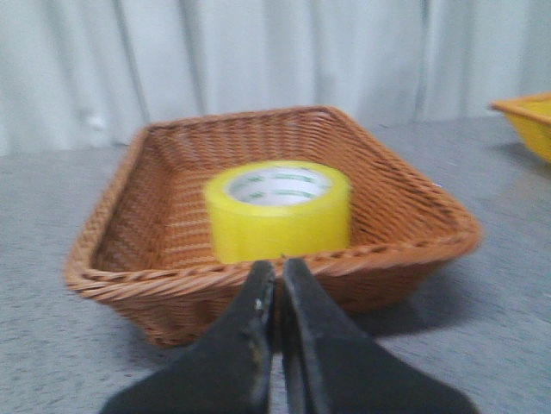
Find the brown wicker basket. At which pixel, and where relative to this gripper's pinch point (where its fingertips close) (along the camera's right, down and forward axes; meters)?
[129, 276], offset (-0.075, 0.011, 0.103)

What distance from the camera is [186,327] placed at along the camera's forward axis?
0.26m

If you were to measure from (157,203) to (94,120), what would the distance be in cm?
31.6

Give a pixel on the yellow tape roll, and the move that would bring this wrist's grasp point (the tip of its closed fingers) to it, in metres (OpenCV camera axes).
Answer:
[278, 211], offset (0.002, -0.018, 0.169)

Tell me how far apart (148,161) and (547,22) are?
62.9 cm

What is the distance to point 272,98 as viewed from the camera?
2.162 ft

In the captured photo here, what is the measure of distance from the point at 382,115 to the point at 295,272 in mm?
618

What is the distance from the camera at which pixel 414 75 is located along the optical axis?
2.148 feet

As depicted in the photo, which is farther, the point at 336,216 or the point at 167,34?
the point at 167,34

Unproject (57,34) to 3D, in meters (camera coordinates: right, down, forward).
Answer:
(-0.301, -0.214, 0.590)

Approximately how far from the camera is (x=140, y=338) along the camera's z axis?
0.28 meters

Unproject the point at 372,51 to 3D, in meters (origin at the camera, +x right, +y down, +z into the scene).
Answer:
(0.141, -0.203, 0.626)

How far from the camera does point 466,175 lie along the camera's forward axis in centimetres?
49.1

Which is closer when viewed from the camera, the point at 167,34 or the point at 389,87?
the point at 167,34

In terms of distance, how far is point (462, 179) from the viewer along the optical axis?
1.579 feet

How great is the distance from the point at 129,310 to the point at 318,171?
0.600ft

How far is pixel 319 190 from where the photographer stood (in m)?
0.34

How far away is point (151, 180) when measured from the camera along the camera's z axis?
42.4cm

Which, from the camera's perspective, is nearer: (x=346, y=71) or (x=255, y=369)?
(x=255, y=369)
